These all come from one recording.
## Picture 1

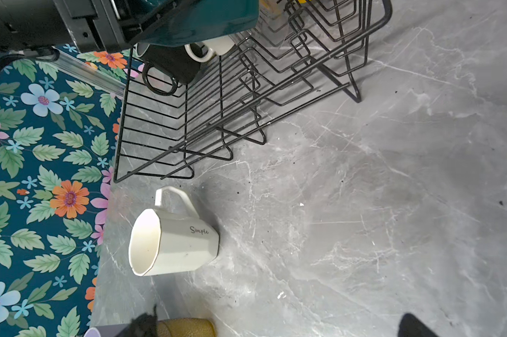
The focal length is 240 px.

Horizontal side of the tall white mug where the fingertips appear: right
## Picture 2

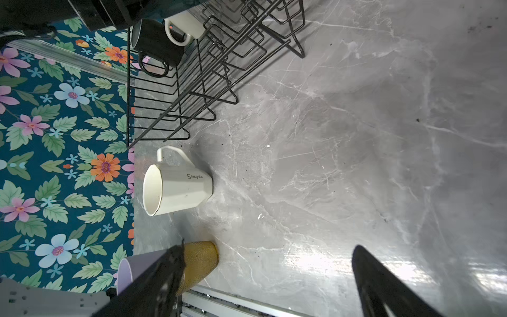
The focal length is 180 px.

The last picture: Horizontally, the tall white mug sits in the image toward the left.
